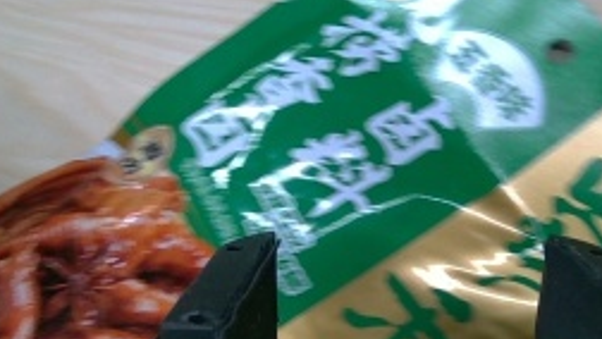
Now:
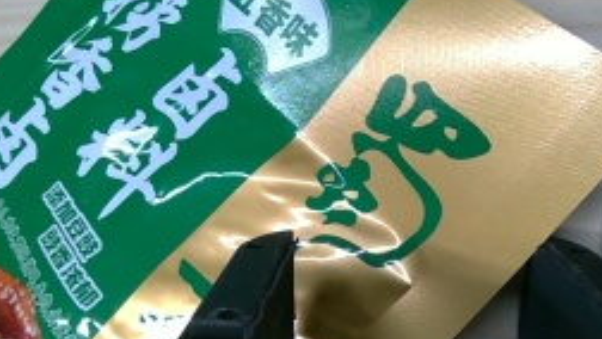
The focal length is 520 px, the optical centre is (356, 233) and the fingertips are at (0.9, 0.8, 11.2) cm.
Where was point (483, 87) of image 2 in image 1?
out of view
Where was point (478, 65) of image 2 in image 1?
out of view
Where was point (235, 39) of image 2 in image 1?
[451, 91]
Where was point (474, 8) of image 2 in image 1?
out of view
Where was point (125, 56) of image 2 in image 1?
[343, 79]
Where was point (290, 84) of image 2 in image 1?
[499, 142]
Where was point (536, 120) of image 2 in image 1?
out of view
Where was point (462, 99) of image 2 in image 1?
out of view
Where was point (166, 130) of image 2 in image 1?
[378, 153]
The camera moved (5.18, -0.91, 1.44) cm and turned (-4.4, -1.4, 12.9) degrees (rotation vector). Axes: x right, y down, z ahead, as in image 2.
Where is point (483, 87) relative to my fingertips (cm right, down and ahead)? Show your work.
Match in image 1: out of view, so can't triangulate
Estimated depth ≈ 11.4 cm
Right of the camera = (x - centre x) · depth / focal length = (483 - 356) · 11.4 / 520 = 2.8 cm
Down from the camera = (y - centre y) · depth / focal length = (87 - 233) · 11.4 / 520 = -3.2 cm
Offset = (right, down, depth) - fingertips = (2.8, -3.2, 11.4) - (0.9, 0.8, 11.2) = (1.9, -4.0, 0.2) cm
Is that point where the fingertips would close? no
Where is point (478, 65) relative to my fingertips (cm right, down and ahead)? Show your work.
Match in image 1: out of view, so can't triangulate
Estimated depth ≈ 11.5 cm
Right of the camera = (x - centre x) · depth / focal length = (478 - 356) · 11.5 / 520 = 2.7 cm
Down from the camera = (y - centre y) · depth / focal length = (65 - 233) · 11.5 / 520 = -3.7 cm
Offset = (right, down, depth) - fingertips = (2.7, -3.7, 11.5) - (0.9, 0.8, 11.2) = (1.8, -4.5, 0.3) cm
Is that point where the fingertips would close? no
